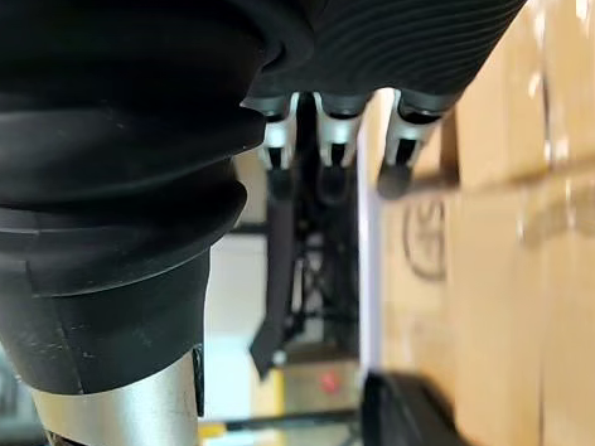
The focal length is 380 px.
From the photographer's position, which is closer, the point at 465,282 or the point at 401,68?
the point at 401,68

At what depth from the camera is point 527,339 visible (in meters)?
0.202

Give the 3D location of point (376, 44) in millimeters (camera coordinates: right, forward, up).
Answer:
(16, 81, 37)

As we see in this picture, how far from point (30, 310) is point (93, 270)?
0.017 m

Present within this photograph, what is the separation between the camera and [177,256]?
6.5cm

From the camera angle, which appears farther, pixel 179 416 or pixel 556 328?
pixel 556 328

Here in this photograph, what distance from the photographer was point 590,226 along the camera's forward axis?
17.5cm

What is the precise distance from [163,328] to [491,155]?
0.718ft

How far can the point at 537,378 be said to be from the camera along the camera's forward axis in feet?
0.642

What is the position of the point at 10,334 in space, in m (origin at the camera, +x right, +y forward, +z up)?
(-0.051, 0.066, -0.020)

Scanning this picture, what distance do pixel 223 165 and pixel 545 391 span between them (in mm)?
204

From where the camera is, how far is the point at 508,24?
3.17 inches

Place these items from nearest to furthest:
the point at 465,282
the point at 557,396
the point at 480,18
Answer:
the point at 480,18 → the point at 557,396 → the point at 465,282

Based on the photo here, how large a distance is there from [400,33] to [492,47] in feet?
0.077

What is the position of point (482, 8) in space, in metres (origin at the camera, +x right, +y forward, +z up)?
(0.033, 0.071, 0.038)

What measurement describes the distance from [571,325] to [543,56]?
5.27 inches

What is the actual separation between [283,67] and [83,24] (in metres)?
0.040

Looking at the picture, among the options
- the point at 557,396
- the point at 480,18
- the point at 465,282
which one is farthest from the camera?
the point at 465,282

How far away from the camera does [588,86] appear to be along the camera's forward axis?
179 millimetres

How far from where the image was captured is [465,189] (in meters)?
0.251

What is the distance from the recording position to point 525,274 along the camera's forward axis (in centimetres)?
20.5

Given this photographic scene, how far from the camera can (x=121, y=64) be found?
0.160 ft
